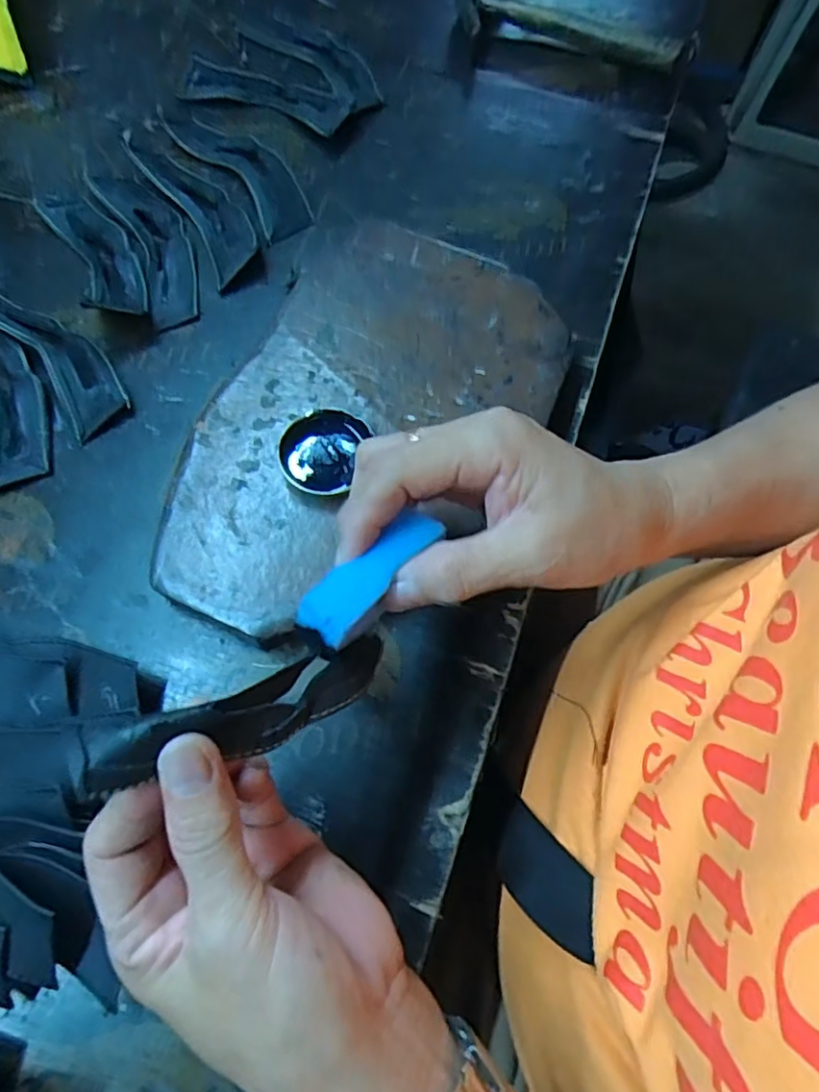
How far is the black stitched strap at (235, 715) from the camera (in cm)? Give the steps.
Edge pixels: (82, 782), (376, 668)
True size ~ 10.4 cm
Apparent size = sqrt((376 - 82)**2 + (782 - 668)**2) = 315 px
Focal length ~ 630 px
Distance = focal length * true size / apparent size = 630 * 10.4 / 315 = 20.8 cm
